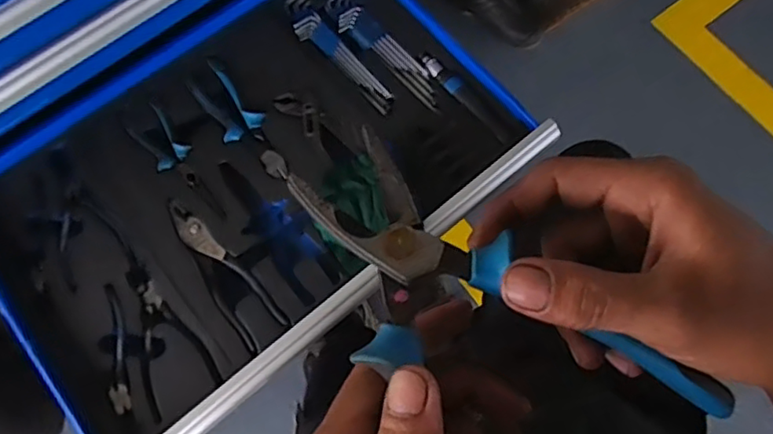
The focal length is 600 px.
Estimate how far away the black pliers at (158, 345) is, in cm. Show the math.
Opposite edges: (148, 273), (205, 392)
Actual size across the view ≈ 14.4 cm
Apparent size = √((205 − 148)² + (392 − 273)²) = 132 px
Depth = focal length × actual size ÷ apparent size = 600 × 14.4 ÷ 132 = 65.5 cm
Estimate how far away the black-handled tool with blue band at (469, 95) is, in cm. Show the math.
Opposite edges: (421, 55), (511, 138)
Actual size across the view ≈ 15.3 cm
Apparent size = √((511 − 421)² + (138 − 55)²) = 122 px
Depth = focal length × actual size ÷ apparent size = 600 × 15.3 ÷ 122 = 75.2 cm
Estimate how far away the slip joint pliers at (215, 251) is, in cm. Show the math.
Opposite edges: (172, 199), (284, 327)
Actual size across the view ≈ 19.3 cm
Apparent size = √((284 − 172)² + (327 − 199)²) = 170 px
Depth = focal length × actual size ÷ apparent size = 600 × 19.3 ÷ 170 = 68.1 cm
